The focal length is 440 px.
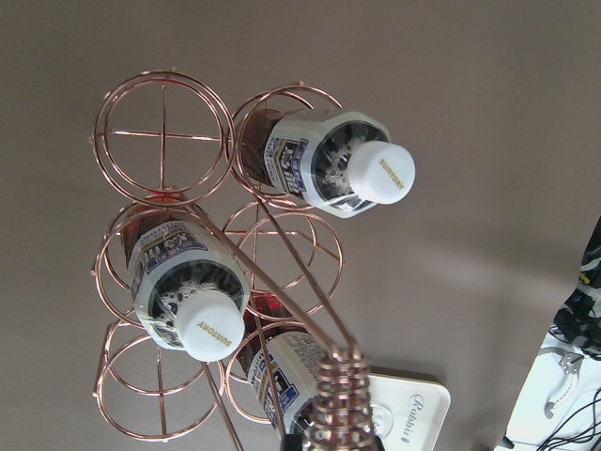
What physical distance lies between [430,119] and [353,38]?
0.147 metres

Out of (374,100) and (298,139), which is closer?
(298,139)

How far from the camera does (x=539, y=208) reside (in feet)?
2.140

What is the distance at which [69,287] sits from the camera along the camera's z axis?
52.6 centimetres

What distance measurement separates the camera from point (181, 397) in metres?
0.594

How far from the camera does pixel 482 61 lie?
0.577 metres

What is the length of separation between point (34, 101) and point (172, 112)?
144 mm

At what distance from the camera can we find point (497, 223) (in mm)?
642

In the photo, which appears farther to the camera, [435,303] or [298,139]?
[435,303]

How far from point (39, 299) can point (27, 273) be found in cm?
3.4

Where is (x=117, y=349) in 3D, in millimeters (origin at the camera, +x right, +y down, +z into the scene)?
(-232, 154, 553)

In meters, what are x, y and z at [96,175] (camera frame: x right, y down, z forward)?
(-0.236, -0.061, 0.503)

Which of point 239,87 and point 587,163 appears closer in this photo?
point 239,87

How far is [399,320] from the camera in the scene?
644 millimetres

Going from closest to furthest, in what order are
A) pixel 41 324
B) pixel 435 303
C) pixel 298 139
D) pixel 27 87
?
pixel 298 139 → pixel 27 87 → pixel 41 324 → pixel 435 303

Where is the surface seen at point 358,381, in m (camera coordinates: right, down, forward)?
(0.038, 0.101, 0.287)

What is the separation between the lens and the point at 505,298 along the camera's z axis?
67.7 cm

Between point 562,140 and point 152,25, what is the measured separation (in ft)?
1.882

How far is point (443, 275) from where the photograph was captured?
2.109 feet

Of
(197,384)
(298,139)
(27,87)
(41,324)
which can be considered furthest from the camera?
(197,384)

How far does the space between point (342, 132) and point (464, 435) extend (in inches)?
25.78

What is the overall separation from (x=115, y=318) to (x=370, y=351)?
355mm

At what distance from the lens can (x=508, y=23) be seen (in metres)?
0.573
